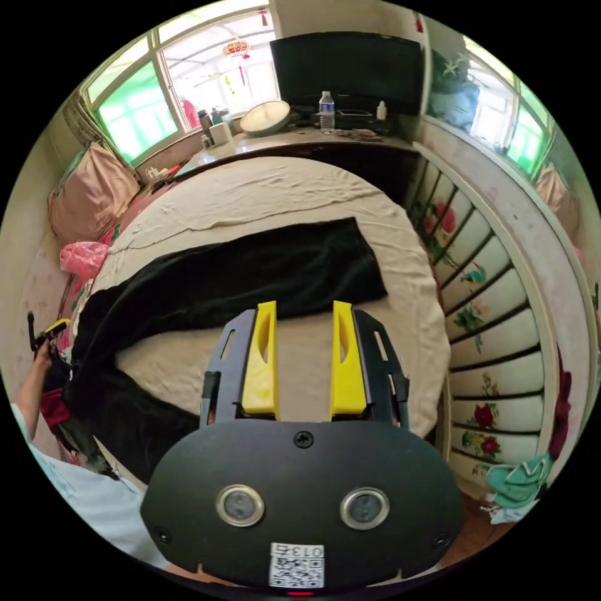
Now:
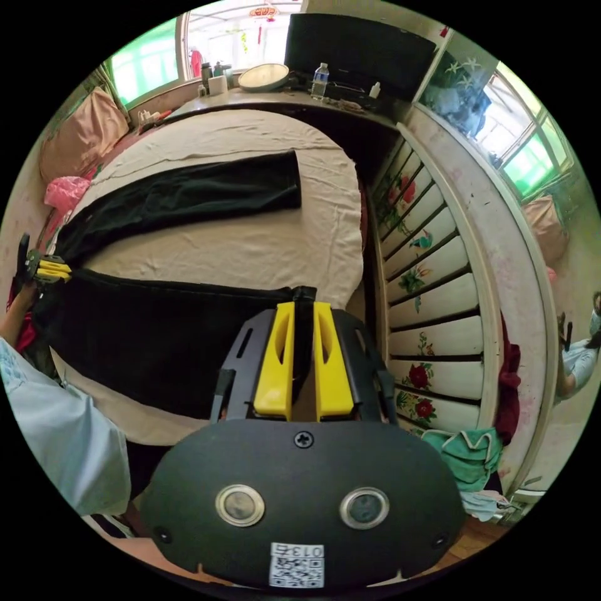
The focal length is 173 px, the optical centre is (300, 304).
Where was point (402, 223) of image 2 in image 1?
[446, 255]
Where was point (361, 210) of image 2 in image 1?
[431, 273]
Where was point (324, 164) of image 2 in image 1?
[375, 218]
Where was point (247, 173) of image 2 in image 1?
[298, 248]
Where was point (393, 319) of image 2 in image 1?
[454, 359]
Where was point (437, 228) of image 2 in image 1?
[488, 260]
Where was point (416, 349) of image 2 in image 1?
[481, 390]
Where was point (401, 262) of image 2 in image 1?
[454, 298]
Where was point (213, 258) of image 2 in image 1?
[288, 374]
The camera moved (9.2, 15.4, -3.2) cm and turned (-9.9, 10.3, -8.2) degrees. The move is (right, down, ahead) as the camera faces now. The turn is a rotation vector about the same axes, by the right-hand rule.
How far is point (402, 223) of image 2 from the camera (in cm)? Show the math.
In image 1: (446, 255)
Lens distortion: too large to triangulate
Depth by eye ≈ 73.3 cm
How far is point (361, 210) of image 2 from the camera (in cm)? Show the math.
In image 1: (431, 273)
Lens distortion: too large to triangulate
Depth by eye ≈ 39.3 cm
